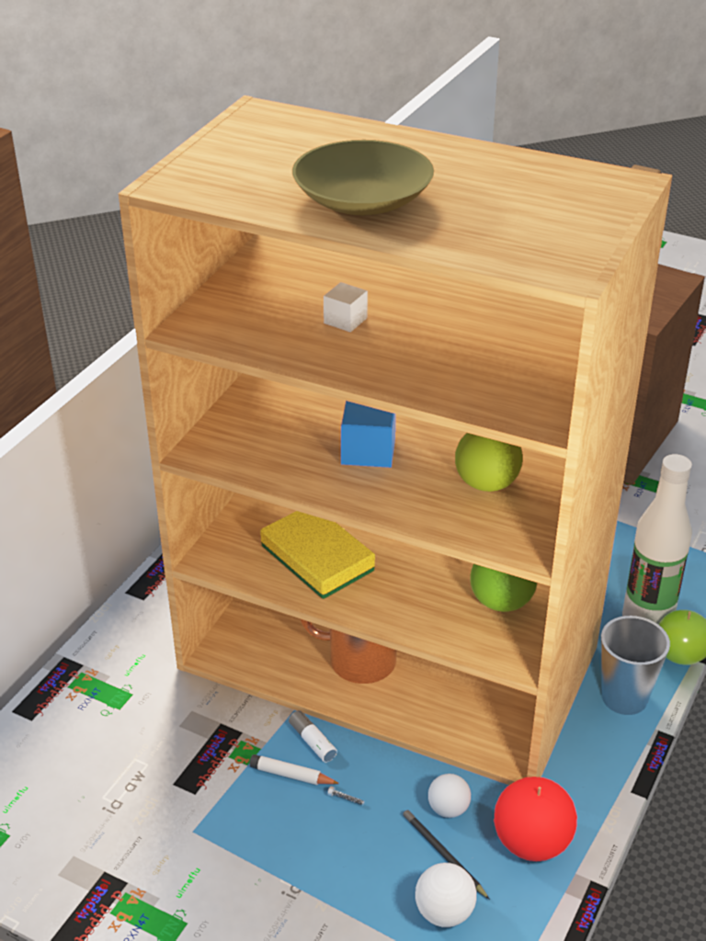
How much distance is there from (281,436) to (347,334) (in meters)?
0.164

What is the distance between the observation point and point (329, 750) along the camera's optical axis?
1.393 metres

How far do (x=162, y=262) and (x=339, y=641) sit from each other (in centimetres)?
46.9

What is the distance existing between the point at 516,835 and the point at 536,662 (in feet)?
0.544

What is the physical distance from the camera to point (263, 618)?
1556 millimetres

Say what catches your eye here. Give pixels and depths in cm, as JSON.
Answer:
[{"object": "block", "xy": [367, 436], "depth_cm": 128.8}, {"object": "bolt", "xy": [342, 795], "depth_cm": 136.1}]

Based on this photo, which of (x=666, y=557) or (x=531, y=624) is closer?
(x=531, y=624)

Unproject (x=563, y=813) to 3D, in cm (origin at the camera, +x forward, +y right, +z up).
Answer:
(127.1, 20.0, -32.7)

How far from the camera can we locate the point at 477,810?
1.354 metres

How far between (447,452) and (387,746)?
32.9cm

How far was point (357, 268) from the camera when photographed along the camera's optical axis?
132.7 centimetres

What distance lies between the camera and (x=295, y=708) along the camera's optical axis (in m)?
1.457

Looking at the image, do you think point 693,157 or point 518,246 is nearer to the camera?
point 518,246

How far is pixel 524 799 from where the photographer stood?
4.186ft

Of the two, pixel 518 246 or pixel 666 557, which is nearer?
pixel 518 246

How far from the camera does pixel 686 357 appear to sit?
5.860 feet

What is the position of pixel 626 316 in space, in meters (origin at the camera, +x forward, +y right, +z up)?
(1.136, 0.233, 0.131)

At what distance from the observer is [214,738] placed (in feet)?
4.686
